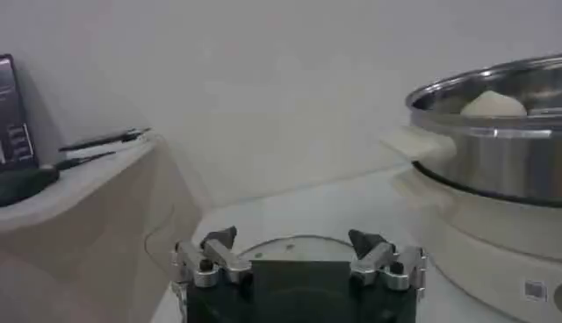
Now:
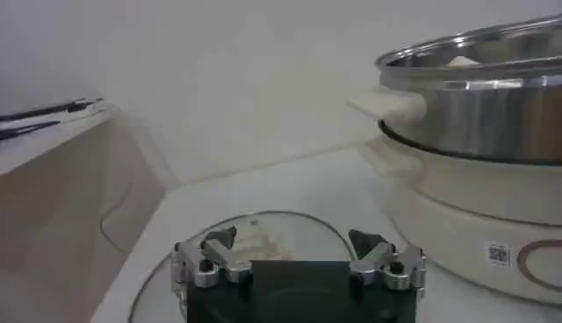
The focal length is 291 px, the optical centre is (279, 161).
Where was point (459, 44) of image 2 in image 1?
[487, 77]
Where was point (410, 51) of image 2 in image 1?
[439, 85]
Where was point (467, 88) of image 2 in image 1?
[495, 134]
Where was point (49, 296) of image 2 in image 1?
[96, 308]
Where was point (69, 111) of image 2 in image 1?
[123, 141]
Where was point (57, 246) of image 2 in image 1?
[105, 262]
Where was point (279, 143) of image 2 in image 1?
[310, 167]
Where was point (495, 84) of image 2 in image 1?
[524, 133]
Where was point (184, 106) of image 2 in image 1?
[222, 134]
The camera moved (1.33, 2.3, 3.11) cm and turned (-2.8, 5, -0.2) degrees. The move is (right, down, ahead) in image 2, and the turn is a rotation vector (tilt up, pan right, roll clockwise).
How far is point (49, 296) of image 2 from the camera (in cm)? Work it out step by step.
Match in image 1: (96, 308)
Lens distortion: small
Corrected for the turn = (96, 308) rotated by (2.8, -5, 0.2) degrees = (63, 298)
Shift in x = 63 - 49 = 14 px
Pixels from centre = 63 - 279 = -216 px
Depth = (focal length * move right - pixels from centre * move ahead) / shift = (291 * 1.33 - (-216) * 3.11) / 14 = (387.03 - (-671.76)) / 14 = 1058.79 / 14 = 75.6 cm
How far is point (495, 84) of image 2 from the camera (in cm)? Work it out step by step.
Match in image 1: (524, 133)
Lens distortion: small
Corrected for the turn = (524, 133) rotated by (2.8, -5, 0.2) degrees = (485, 122)
Shift in y = 122 - 84 = 38 px
Pixels from centre = 122 - 161 = -39 px
Depth = (focal length * move down - pixels from centre * move ahead) / shift = (291 * 2.3 - (-39) * 3.11) / 38 = (669.3 - (-121.29)) / 38 = 790.59 / 38 = 20.8 cm
